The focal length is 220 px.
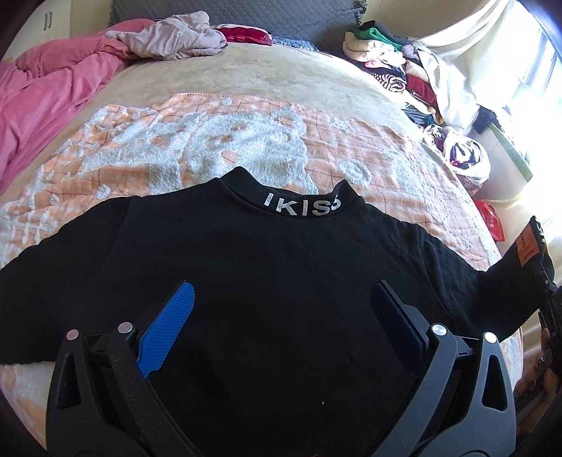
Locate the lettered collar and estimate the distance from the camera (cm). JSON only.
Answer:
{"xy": [302, 207], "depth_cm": 23.5}

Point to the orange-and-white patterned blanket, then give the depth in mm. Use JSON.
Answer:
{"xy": [197, 141], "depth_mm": 285}

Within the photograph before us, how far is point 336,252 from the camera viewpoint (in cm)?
21.6

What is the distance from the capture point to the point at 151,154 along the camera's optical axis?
24.3cm

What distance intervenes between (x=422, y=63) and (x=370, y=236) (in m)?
1.67

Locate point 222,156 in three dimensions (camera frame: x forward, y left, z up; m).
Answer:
(0.270, 0.077, 0.089)

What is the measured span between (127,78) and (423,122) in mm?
1791

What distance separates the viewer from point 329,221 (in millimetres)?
239

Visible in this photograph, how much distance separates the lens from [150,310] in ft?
0.25

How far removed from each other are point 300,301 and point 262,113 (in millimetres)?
347

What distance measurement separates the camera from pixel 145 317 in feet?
0.23

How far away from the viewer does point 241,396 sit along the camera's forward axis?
0.12 meters

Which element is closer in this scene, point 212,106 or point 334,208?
point 334,208

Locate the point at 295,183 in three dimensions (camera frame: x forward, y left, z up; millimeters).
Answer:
(276, -19, 52)

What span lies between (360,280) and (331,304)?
0.144 ft

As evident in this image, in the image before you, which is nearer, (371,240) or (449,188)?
(371,240)

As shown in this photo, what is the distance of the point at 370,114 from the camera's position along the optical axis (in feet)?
1.77

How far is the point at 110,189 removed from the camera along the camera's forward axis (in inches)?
8.11

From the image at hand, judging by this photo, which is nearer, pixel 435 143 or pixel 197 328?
pixel 197 328
